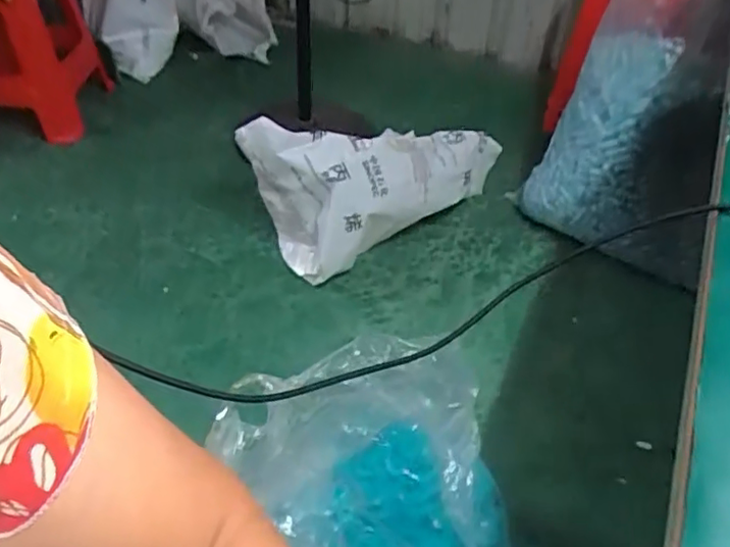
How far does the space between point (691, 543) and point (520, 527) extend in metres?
0.84

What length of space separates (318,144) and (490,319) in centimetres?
62.4

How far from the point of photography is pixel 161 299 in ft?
5.41

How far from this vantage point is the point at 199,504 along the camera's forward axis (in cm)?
29.1

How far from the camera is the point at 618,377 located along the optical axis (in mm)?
1388

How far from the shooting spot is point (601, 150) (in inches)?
57.39

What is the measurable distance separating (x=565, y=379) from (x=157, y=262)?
1.09 metres

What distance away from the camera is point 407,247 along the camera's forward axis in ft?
5.77

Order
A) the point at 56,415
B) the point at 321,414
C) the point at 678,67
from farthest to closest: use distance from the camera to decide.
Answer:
the point at 678,67 → the point at 321,414 → the point at 56,415

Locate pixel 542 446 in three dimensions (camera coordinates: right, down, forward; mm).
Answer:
(358, 348, 1253)

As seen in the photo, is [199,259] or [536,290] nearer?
[536,290]

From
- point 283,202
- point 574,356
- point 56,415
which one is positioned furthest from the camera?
point 283,202

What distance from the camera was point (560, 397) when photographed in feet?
4.45

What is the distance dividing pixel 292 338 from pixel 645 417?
0.78 m

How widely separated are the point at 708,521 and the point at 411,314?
1.21 meters

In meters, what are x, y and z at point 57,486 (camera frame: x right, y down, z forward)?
(-0.113, 0.078, 0.229)

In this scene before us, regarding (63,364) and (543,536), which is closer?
(63,364)

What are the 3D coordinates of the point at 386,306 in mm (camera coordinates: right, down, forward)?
(55, 82, 1549)

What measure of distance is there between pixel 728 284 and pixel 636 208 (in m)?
1.13

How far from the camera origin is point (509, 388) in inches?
53.43

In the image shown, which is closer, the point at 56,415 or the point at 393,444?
the point at 56,415

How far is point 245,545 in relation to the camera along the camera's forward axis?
0.30 meters

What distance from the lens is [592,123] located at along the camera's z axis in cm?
143.9
